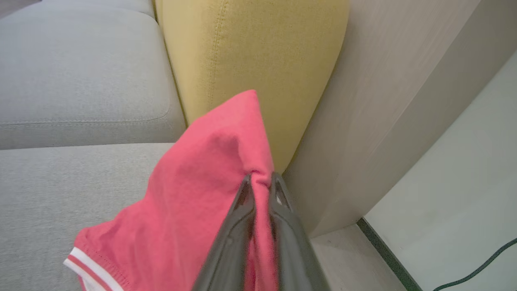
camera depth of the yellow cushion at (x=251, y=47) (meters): 0.376
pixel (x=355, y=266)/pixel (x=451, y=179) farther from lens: pixel (x=355, y=266)
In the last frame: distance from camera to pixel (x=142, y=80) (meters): 0.518
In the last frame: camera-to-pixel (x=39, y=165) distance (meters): 0.244
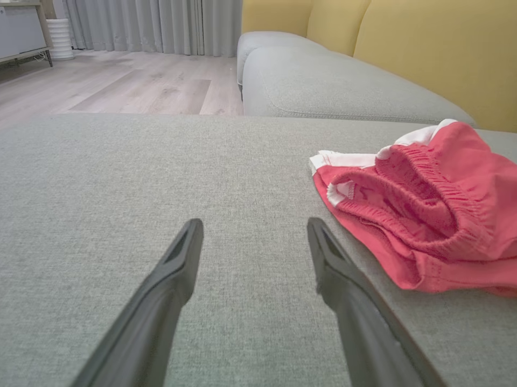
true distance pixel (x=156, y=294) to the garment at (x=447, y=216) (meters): 0.170
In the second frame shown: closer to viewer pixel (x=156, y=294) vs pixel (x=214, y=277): pixel (x=156, y=294)
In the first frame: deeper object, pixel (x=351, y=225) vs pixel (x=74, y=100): pixel (x=351, y=225)
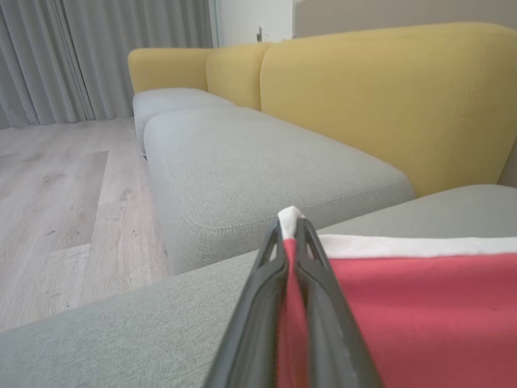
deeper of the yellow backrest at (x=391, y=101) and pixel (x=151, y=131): pixel (x=151, y=131)
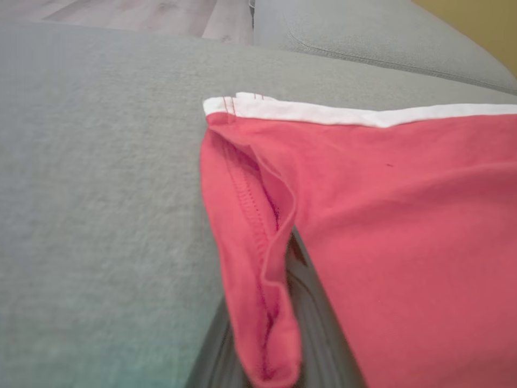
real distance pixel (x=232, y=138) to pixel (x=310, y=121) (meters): 0.057
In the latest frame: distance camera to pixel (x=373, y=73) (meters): 0.263
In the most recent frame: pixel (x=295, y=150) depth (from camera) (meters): 0.143
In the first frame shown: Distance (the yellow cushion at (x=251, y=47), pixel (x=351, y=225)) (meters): 0.776
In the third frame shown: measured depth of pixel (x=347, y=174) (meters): 0.577
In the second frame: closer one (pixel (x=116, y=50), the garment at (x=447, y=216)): garment at (x=447, y=216)
